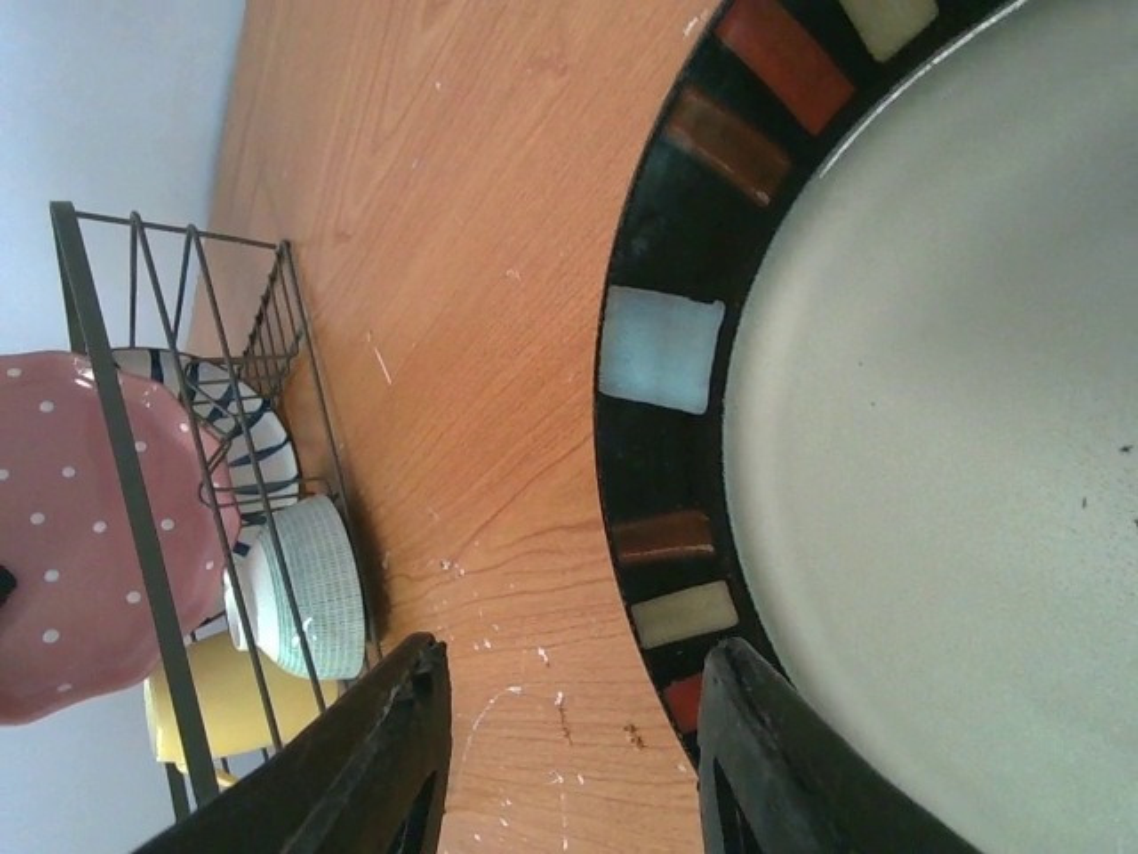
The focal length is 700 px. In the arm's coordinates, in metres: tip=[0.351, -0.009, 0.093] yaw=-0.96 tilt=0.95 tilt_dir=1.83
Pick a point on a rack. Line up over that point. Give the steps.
Rack: pixel (125, 463)
Spot straight below the gripper: (878, 539)
Offset right in the picture ≈ -0.328 m
Offset up in the picture ≈ -0.032 m (measured parallel to the ground, though from here the point appears above the landing spot)
Picture right, in the arm's axes = (cos(yaw), sin(yaw)) = (cos(-0.96), sin(-0.96)) = (0.574, -0.819)
Picture up, in the arm's axes = (-sin(yaw), cos(yaw)) = (0.819, 0.574)
Move = offset right · picture right + offset up · picture up = -0.328 · (0.574, -0.819) + (-0.032) · (0.819, 0.574) = (-0.214, 0.250) m
Target = tip + move = (0.351, -0.009) + (-0.214, 0.250) = (0.137, 0.241) m
Length of the move = √((-0.214)² + 0.250²) = 0.329 m
Already lined up (within 0.02 m)? 0.329 ≥ 0.02, so no
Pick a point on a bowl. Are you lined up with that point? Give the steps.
Bowl: pixel (312, 588)
Spot straight below the gripper: (878, 539)
Offset right in the picture ≈ -0.302 m
Offset up in the picture ≈ -0.110 m
Picture right, in the arm's axes = (cos(yaw), sin(yaw)) = (cos(-0.96), sin(-0.96)) = (0.574, -0.819)
Picture up, in the arm's axes = (-sin(yaw), cos(yaw)) = (0.819, 0.574)
Move = offset right · picture right + offset up · picture up = -0.302 · (0.574, -0.819) + (-0.110) · (0.819, 0.574) = (-0.263, 0.184) m
Target = tip + move = (0.351, -0.009) + (-0.263, 0.184) = (0.088, 0.175) m
Length of the move = √((-0.263)² + 0.184²) = 0.321 m
Lined up (within 0.02 m)? 0.321 ≥ 0.02, so no
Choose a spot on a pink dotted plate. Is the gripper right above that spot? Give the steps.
Pink dotted plate: pixel (72, 534)
Spot straight below the gripper: (878, 539)
Offset right in the picture ≈ -0.386 m
Offset up in the picture ≈ -0.080 m
Picture right, in the arm's axes = (cos(yaw), sin(yaw)) = (cos(-0.96), sin(-0.96)) = (0.574, -0.819)
Picture up, in the arm's axes = (-sin(yaw), cos(yaw)) = (0.819, 0.574)
Move = offset right · picture right + offset up · picture up = -0.386 · (0.574, -0.819) + (-0.080) · (0.819, 0.574) = (-0.287, 0.270) m
Target = tip + move = (0.351, -0.009) + (-0.287, 0.270) = (0.064, 0.261) m
Length of the move = √((-0.287)² + 0.270²) = 0.394 m
Lined up (within 0.02 m)? 0.394 ≥ 0.02, so no
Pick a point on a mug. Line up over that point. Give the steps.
Mug: pixel (240, 712)
Spot straight below the gripper: (878, 539)
Offset right in the picture ≈ -0.349 m
Offset up in the picture ≈ -0.197 m
Picture right, in the arm's axes = (cos(yaw), sin(yaw)) = (cos(-0.96), sin(-0.96)) = (0.574, -0.819)
Picture up, in the arm's axes = (-sin(yaw), cos(yaw)) = (0.819, 0.574)
Move = offset right · picture right + offset up · picture up = -0.349 · (0.574, -0.819) + (-0.197) · (0.819, 0.574) = (-0.362, 0.173) m
Target = tip + move = (0.351, -0.009) + (-0.362, 0.173) = (-0.011, 0.164) m
Length of the move = √((-0.362)² + 0.173²) = 0.401 m
Already lined up (within 0.02 m)? 0.401 ≥ 0.02, so no
